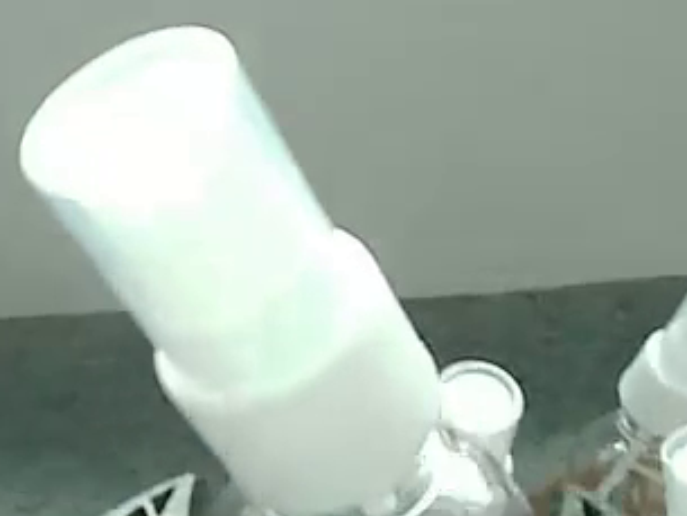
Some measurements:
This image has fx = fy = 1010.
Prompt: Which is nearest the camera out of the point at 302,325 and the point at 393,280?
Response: the point at 302,325

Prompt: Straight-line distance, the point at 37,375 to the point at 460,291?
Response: 20.3 centimetres

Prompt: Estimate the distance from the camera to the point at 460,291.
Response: 49.1 centimetres

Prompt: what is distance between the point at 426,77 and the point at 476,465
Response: 33.5 centimetres

